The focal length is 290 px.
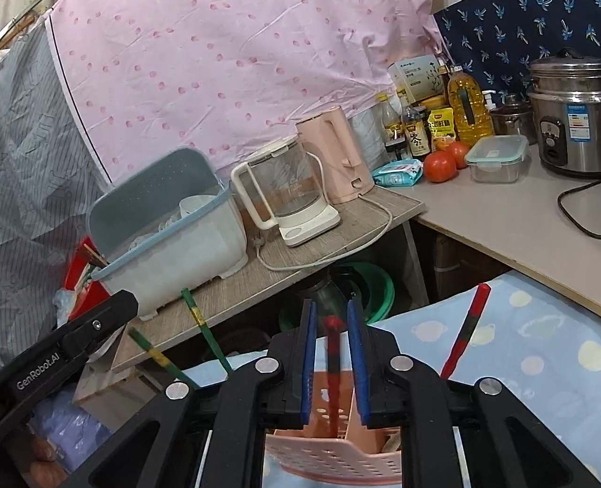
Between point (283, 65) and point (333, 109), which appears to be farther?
point (283, 65)

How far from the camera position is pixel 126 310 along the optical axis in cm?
15.4

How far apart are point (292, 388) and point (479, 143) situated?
0.777 meters

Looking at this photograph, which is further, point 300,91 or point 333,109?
point 300,91

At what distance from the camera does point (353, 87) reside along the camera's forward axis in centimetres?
85.4

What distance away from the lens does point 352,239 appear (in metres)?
0.585

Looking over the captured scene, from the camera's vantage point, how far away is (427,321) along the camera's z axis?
0.399 metres

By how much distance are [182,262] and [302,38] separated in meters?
0.738

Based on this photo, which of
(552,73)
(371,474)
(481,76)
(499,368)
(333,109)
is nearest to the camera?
(371,474)

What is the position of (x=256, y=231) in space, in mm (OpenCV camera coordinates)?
(-115, -32, 748)

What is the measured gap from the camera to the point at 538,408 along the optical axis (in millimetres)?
193

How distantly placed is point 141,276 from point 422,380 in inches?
26.07

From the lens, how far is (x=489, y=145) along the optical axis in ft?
1.921

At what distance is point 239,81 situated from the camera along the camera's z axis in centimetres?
75.0

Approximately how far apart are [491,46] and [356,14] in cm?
48.8

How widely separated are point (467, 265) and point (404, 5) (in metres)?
0.924

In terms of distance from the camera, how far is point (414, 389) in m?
0.064

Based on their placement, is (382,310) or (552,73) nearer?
(552,73)

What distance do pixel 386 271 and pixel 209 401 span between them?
873mm

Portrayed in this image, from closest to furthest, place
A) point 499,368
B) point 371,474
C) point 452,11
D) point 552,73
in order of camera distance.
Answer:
point 371,474 < point 499,368 < point 552,73 < point 452,11

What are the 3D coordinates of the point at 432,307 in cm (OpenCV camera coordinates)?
(20.6, 10.2, 41.8)

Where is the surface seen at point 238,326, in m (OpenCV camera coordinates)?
(-0.198, 0.257, 0.875)

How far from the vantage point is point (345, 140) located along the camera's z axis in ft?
2.187
